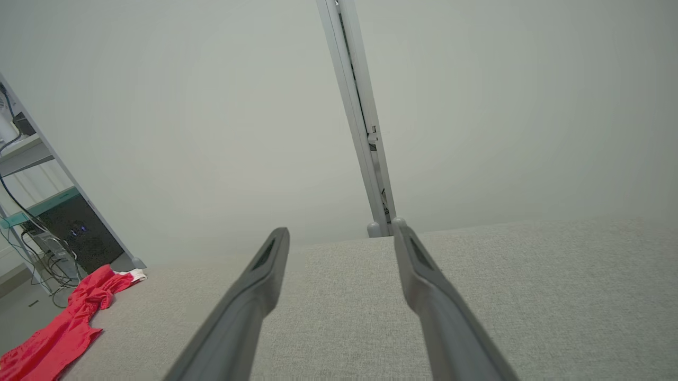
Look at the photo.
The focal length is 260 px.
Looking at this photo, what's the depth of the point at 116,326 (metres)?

0.418 metres

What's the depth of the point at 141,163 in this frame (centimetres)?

79.8 centimetres

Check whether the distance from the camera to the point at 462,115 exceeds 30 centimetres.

yes

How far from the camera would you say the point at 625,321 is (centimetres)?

22.4 centimetres

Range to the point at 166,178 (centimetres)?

80.8 centimetres

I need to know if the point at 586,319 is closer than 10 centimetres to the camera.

no

